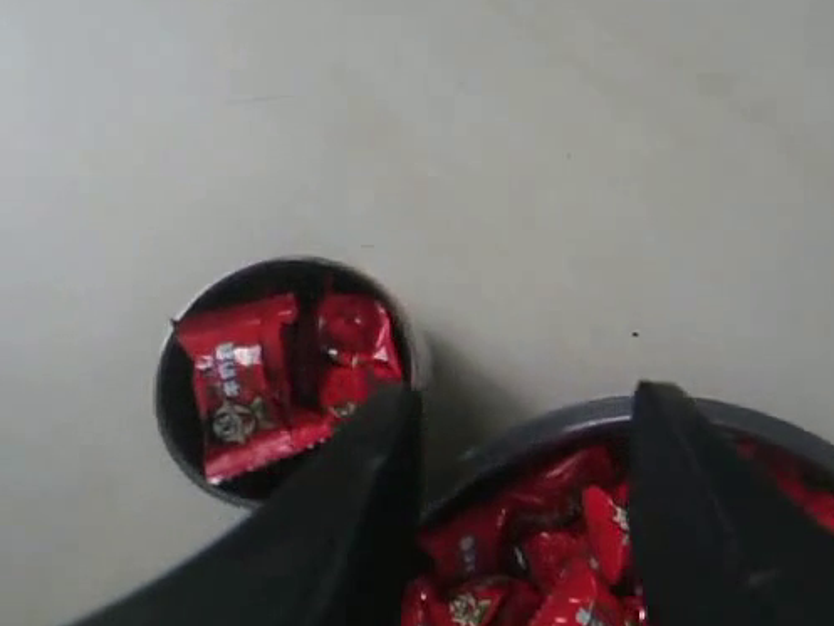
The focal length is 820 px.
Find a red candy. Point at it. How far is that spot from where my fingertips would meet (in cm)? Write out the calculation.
Where the fingertips would meet: pixel (527, 441), depth ≈ 12.0 cm
Red candy: pixel (230, 344), depth ≈ 21.4 cm
Ahead = object depth - fingertip depth = 21.4 - 12.0 = 9.4 cm
Right of the fingertips ≈ -7.7 cm
Down from the fingertips ≈ 0.0 cm
Distance = √(ahead² + right² + down²) = √(9.4² + (-7.7)² + 0.0²) = 12.2 cm
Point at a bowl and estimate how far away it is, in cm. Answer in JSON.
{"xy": [306, 277], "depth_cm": 22.9}
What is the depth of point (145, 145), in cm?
30.7
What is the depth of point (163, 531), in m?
0.276
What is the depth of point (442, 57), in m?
0.328
